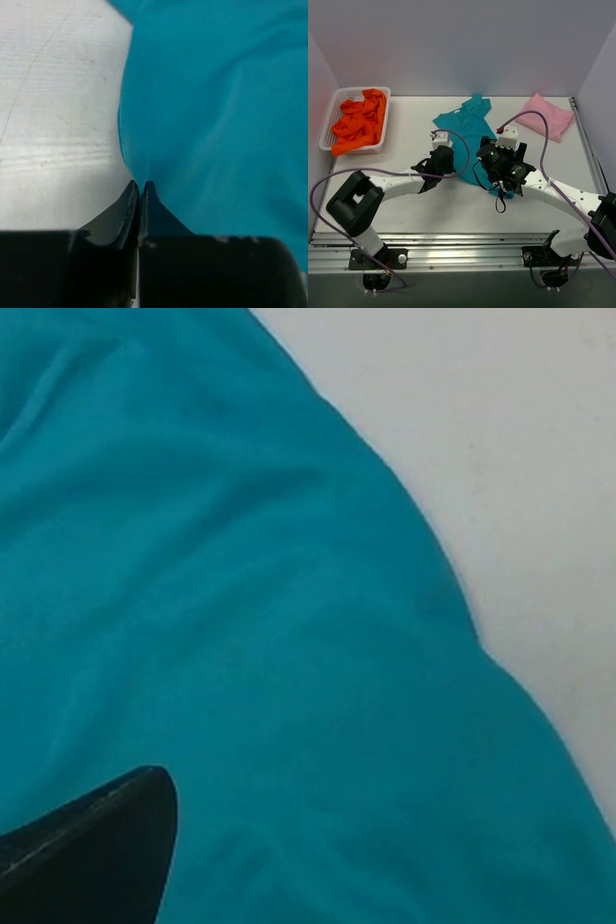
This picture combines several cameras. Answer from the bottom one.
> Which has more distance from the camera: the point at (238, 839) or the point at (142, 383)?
The point at (142, 383)
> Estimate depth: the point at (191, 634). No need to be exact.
Around 0.36 m
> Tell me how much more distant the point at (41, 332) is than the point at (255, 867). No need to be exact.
Around 0.10 m
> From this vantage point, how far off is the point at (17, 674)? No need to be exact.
Around 0.36 m
